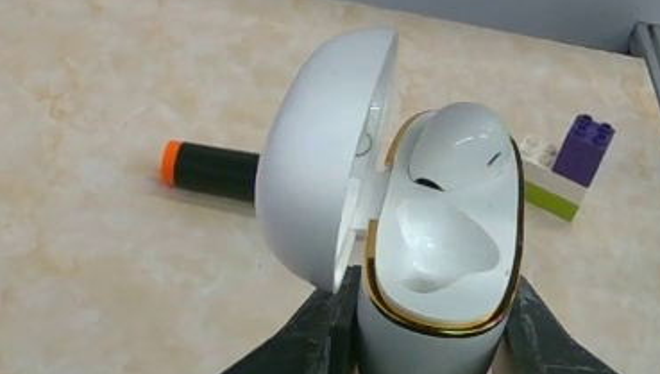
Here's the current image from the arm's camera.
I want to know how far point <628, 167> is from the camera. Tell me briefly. About 26.2 in from the camera.
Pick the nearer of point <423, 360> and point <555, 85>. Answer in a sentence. Point <423, 360> is the nearer one.
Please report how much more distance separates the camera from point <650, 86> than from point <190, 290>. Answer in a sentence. Point <650, 86> sits 9.5 in further back.
